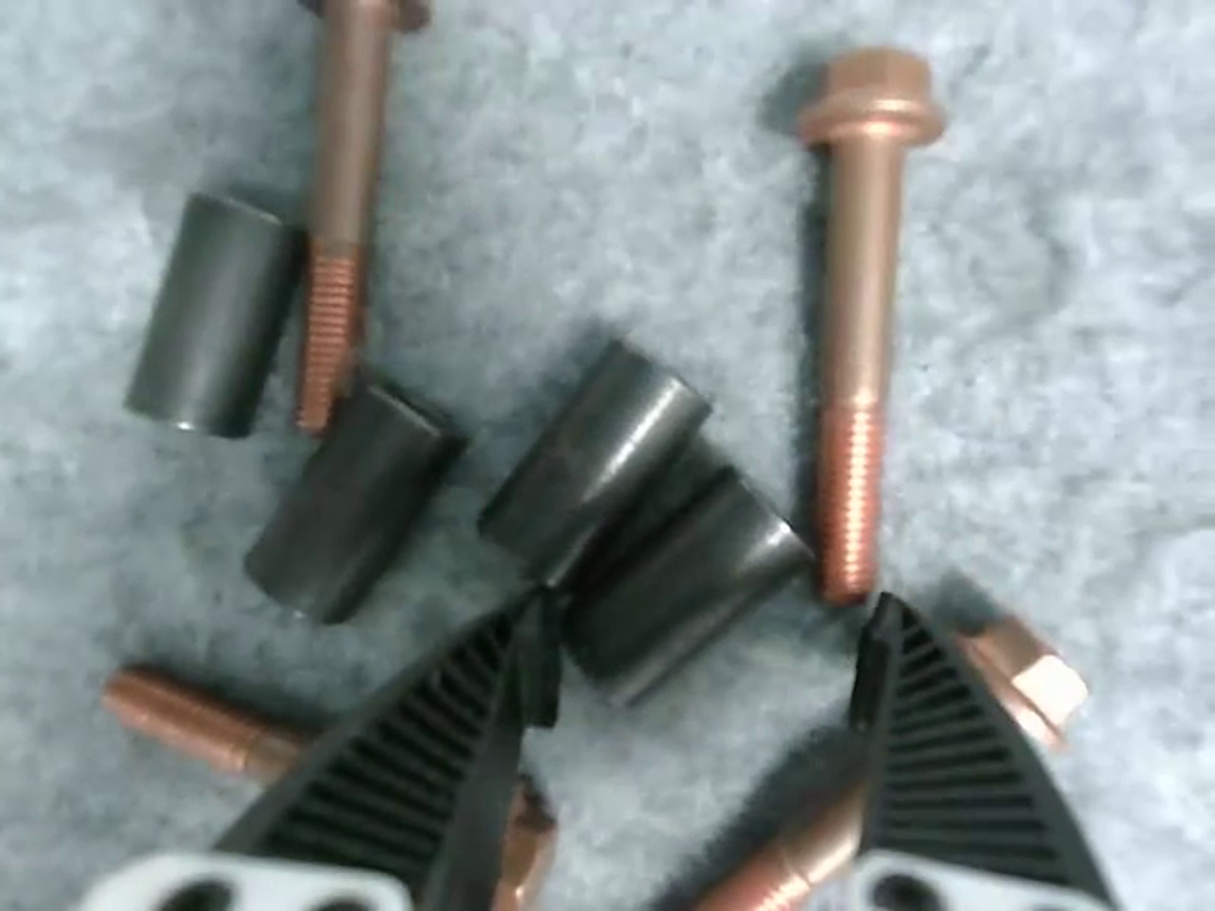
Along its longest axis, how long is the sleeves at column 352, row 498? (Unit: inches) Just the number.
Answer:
1.3
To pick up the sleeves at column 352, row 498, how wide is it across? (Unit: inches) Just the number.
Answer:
0.7
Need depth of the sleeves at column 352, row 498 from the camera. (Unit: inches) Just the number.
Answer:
4.6
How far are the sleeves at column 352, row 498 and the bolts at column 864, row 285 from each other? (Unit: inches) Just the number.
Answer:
3.0
